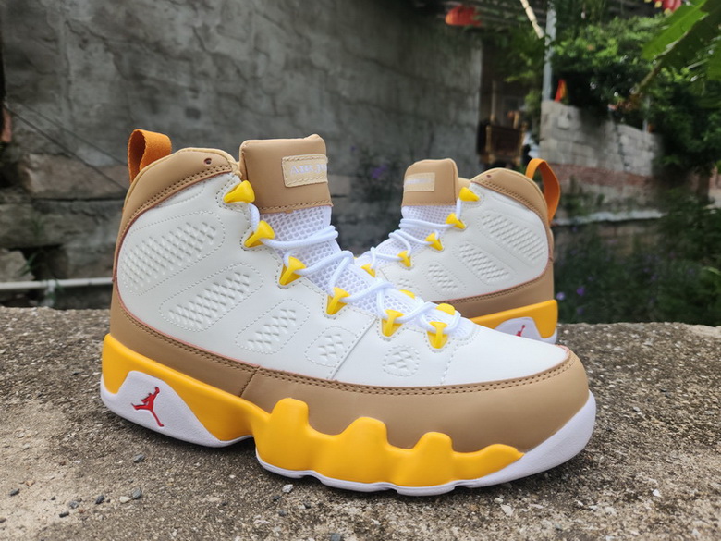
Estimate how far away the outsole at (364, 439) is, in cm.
28.8
